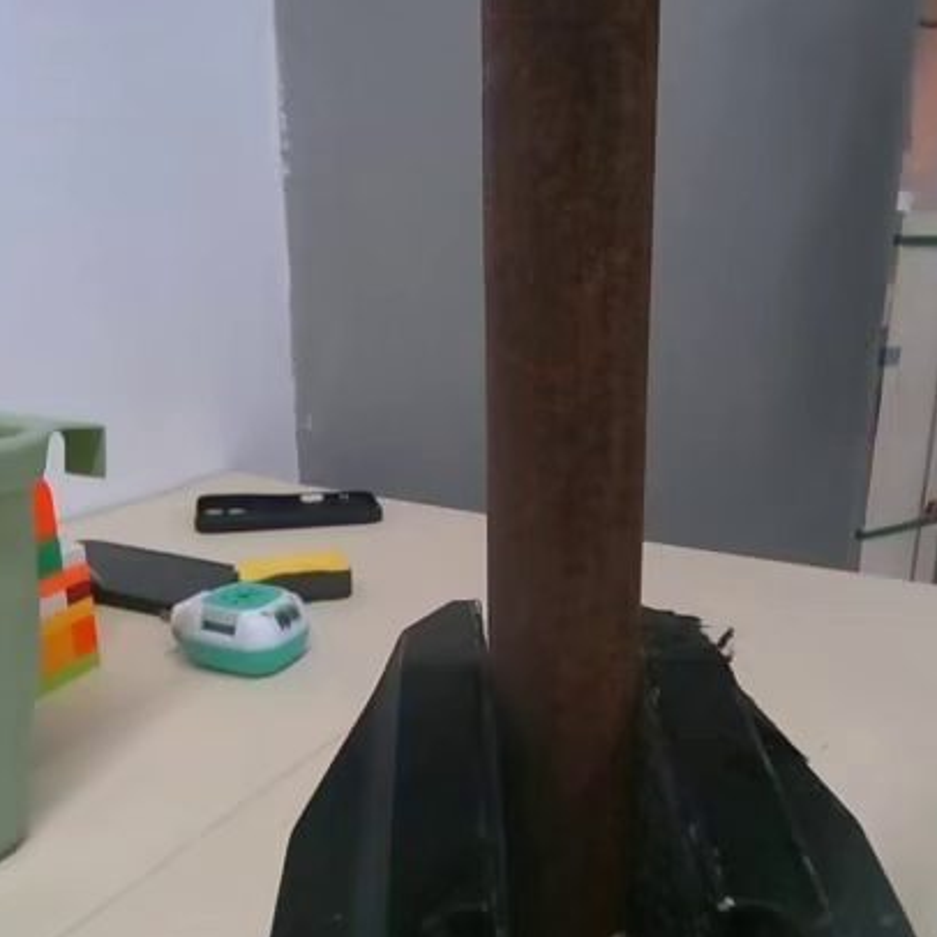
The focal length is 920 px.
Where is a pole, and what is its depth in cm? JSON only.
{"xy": [568, 51], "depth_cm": 6.1}
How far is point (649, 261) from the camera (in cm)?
6.7
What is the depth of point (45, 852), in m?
0.30
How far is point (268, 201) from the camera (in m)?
0.80
